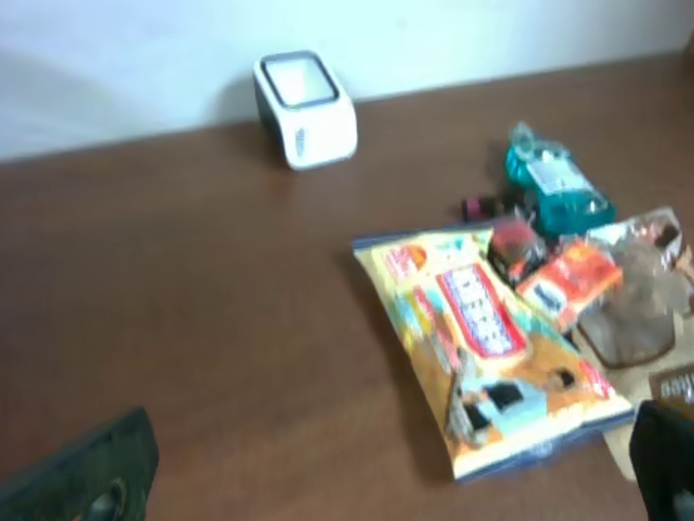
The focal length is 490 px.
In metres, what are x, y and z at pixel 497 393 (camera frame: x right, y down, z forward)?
(0.104, 0.092, 0.326)

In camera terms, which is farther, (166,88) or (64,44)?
(166,88)

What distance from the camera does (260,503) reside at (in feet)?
1.010

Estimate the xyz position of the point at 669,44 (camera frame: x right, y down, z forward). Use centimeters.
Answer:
(62.3, -42.0, 87.1)

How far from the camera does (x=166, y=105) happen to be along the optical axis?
604mm

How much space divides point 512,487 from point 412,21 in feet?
1.915

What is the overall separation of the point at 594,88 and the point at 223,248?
649mm

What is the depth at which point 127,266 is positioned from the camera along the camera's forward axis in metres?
0.457

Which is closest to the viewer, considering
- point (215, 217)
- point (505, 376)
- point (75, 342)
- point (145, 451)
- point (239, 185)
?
point (145, 451)

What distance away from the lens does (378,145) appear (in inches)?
24.00

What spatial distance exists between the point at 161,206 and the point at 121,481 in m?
0.466

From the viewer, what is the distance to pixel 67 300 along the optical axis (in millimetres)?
428

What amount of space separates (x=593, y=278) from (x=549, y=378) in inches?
4.09

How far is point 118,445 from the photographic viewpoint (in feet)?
0.287

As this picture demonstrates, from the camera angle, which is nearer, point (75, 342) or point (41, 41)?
point (75, 342)

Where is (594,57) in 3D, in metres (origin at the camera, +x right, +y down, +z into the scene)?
(0.442, -0.363, 0.820)

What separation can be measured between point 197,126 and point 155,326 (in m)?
0.320

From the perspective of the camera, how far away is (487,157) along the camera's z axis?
1.951 feet

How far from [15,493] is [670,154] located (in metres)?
0.744

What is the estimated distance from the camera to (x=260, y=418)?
34.9 cm

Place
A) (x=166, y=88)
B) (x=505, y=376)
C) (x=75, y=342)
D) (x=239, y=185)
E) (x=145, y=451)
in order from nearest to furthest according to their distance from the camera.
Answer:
(x=145, y=451) < (x=505, y=376) < (x=75, y=342) < (x=239, y=185) < (x=166, y=88)

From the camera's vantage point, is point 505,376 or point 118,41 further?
point 118,41

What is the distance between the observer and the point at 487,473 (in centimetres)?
29.9
